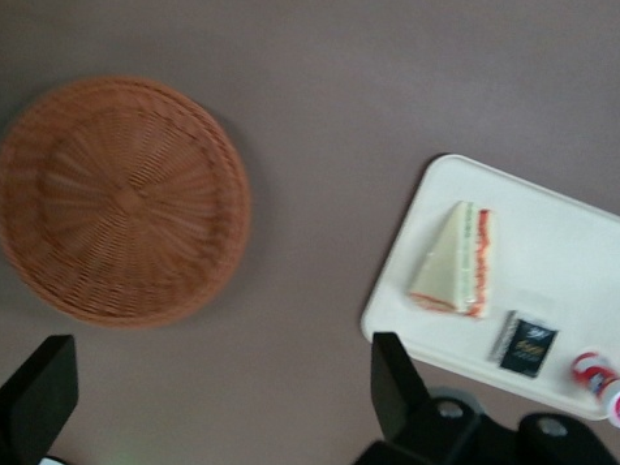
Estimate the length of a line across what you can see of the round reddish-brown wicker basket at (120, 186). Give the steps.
Actual size: about 29.2 cm
Edge pixels: (120, 77), (120, 326)
Size in the image = 326 - 77 = 249 px
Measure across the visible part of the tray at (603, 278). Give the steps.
Actual size: about 26.6 cm
Edge pixels: (493, 384), (565, 197)
Size in the image = sqrt((565 - 493)^2 + (384 - 197)^2) = 200 px
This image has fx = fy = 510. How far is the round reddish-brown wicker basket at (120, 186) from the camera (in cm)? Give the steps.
Depth = focal length * actual size / size in the image = 510 * 29.2 / 249 = 59.8 cm
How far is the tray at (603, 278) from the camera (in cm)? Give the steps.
Depth = focal length * actual size / size in the image = 510 * 26.6 / 200 = 67.8 cm
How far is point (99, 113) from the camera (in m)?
0.591
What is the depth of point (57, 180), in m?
0.608
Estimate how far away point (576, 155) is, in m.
0.629
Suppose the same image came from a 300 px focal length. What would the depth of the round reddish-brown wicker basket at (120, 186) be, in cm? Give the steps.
Depth = focal length * actual size / size in the image = 300 * 29.2 / 249 = 35.2 cm
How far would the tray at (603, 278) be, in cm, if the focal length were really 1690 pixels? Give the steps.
Depth = focal length * actual size / size in the image = 1690 * 26.6 / 200 = 224.8 cm
